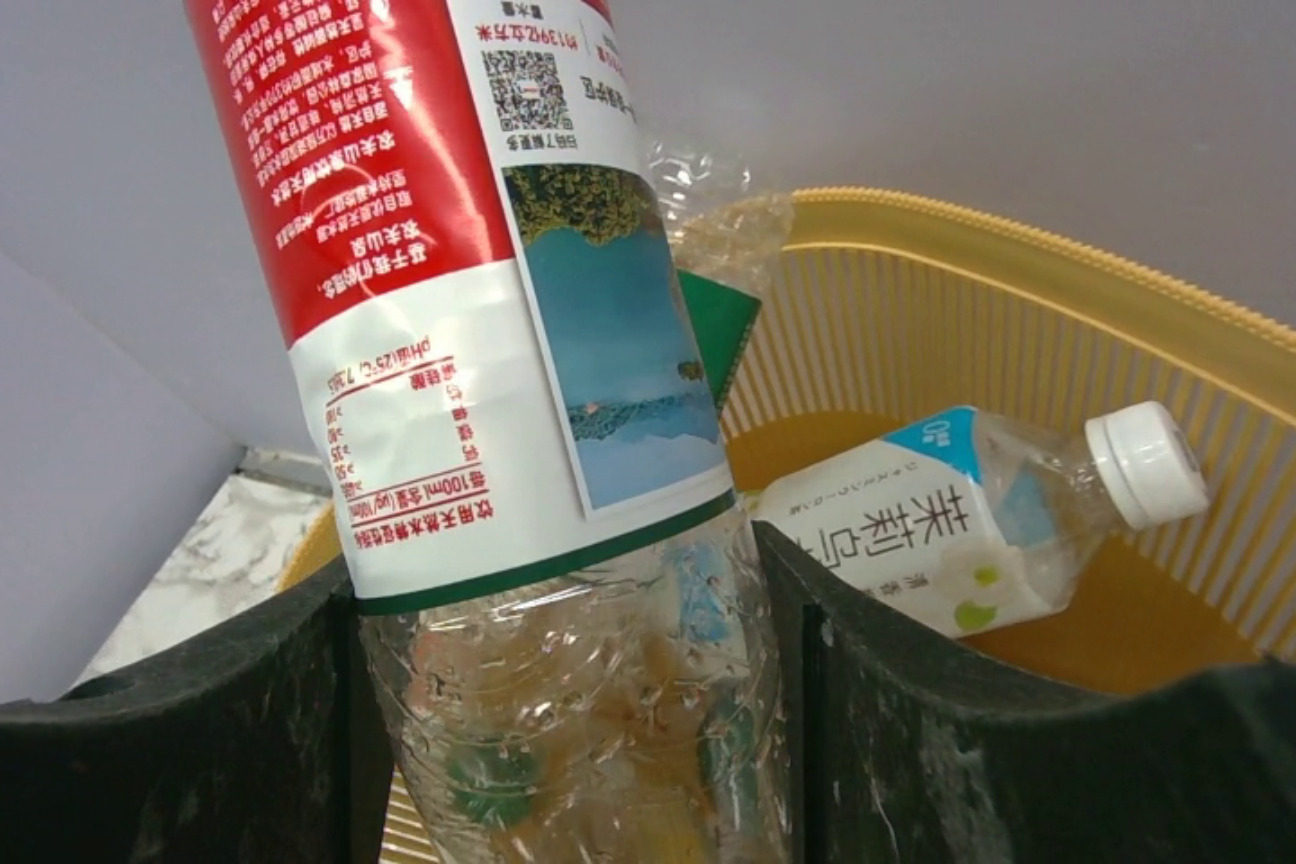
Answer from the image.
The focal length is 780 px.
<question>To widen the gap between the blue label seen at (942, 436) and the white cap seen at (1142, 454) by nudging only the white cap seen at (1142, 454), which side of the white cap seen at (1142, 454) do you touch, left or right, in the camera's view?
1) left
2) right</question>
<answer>1) left</answer>
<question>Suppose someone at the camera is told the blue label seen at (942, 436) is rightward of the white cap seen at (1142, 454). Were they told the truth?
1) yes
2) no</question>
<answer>2) no</answer>
